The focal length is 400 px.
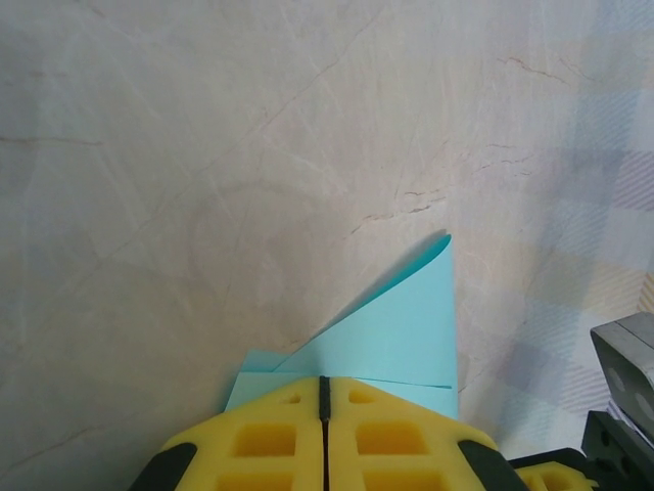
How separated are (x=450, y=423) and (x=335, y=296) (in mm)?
36

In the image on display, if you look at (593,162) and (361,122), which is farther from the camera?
(593,162)

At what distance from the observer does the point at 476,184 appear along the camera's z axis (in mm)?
128

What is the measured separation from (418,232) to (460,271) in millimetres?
34

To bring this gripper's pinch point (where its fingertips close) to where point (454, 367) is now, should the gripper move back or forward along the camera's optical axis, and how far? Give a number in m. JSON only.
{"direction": "forward", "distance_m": 0.053}

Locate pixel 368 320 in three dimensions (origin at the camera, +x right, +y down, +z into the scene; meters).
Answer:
(0.012, 0.019, 0.102)

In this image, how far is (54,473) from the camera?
0.057 meters

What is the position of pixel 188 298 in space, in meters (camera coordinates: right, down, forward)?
(-0.022, 0.008, 0.066)

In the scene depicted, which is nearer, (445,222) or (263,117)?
(263,117)

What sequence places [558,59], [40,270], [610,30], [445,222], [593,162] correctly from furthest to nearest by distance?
[593,162] → [610,30] → [558,59] → [445,222] → [40,270]

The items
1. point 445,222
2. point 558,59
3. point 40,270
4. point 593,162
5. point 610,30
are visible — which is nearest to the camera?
point 40,270

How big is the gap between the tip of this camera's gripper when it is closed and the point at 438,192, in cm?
6.3

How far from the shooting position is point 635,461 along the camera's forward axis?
167 millimetres

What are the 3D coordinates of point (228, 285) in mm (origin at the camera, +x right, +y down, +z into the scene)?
(-16, 7, 70)

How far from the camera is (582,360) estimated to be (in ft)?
1.129

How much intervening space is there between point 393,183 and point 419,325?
0.153ft

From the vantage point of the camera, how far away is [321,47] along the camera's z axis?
73mm

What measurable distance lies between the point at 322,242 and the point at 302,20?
1.63 inches

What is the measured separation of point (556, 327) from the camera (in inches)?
9.74

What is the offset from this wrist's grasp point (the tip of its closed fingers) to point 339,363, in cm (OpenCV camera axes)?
(0.4, -0.7, 0.4)

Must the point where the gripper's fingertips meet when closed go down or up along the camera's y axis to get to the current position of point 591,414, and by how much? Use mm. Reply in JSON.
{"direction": "down", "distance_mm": 49}

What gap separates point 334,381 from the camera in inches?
3.38

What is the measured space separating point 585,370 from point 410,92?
0.382m

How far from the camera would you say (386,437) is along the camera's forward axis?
0.070 m

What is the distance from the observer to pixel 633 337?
15.2 cm

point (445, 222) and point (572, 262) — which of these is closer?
point (445, 222)

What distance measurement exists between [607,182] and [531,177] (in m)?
0.142
